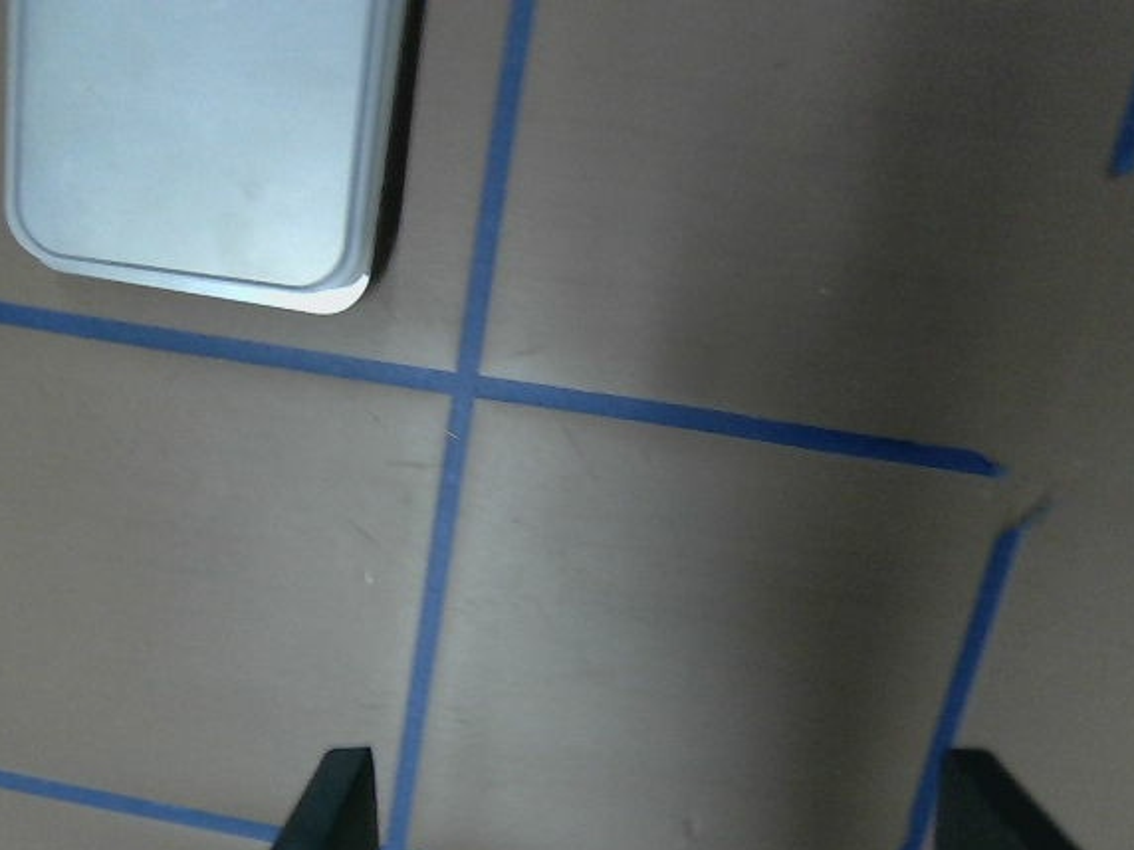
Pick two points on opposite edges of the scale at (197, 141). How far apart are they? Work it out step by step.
Real size ≈ 17.5 cm
Edges: (6, 157), (403, 157)
Size in the image = 403 - 6 = 397 px
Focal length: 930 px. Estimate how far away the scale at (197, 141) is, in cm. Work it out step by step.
Depth = focal length × real size / size in the image = 930 × 17.5 / 397 = 41.0 cm
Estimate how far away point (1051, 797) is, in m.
0.453
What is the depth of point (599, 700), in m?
0.456
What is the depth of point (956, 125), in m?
0.393
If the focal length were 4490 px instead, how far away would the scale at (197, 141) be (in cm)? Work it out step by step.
Depth = focal length × real size / size in the image = 4490 × 17.5 / 397 = 197.9 cm
